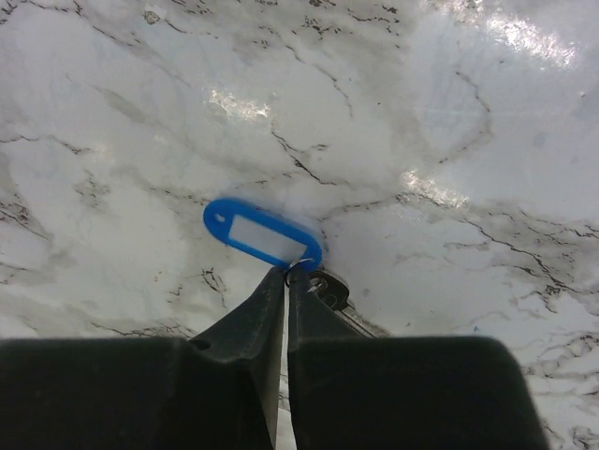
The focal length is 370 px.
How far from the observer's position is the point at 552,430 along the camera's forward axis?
179 mm

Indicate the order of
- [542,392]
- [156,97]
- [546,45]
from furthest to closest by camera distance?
[542,392] → [156,97] → [546,45]

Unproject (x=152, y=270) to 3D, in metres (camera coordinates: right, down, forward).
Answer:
(-0.068, 0.020, 0.166)

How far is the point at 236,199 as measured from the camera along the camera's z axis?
0.462ft

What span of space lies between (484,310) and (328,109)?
0.103 metres

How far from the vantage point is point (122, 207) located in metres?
0.151

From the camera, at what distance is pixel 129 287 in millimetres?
173

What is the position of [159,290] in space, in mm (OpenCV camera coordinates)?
(-67, 29, 171)

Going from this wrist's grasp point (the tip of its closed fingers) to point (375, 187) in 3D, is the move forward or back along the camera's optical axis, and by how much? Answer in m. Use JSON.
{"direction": "back", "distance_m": 0.019}

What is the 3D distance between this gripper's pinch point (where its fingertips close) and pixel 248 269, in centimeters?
1.9

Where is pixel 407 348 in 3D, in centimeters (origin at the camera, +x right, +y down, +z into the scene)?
(1.0, 1.1, 3.3)

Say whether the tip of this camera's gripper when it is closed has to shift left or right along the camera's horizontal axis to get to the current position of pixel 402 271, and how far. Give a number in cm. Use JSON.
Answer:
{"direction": "right", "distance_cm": 4.6}

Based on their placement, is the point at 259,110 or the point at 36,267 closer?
the point at 259,110

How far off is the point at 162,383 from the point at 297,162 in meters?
0.105

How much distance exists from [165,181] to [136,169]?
0.012 m

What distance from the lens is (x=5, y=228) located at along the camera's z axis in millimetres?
167

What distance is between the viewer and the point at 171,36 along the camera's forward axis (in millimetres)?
115

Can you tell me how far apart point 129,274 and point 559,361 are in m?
0.195

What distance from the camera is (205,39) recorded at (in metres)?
0.114

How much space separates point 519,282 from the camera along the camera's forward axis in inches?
5.53

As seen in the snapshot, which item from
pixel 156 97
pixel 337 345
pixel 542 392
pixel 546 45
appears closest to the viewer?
pixel 337 345

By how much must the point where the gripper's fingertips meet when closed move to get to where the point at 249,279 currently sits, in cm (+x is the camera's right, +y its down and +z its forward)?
(-1.7, 0.3, 1.1)

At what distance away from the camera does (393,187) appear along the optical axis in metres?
0.129

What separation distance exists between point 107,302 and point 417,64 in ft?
0.567

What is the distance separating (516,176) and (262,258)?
0.097 metres

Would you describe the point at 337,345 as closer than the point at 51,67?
Yes
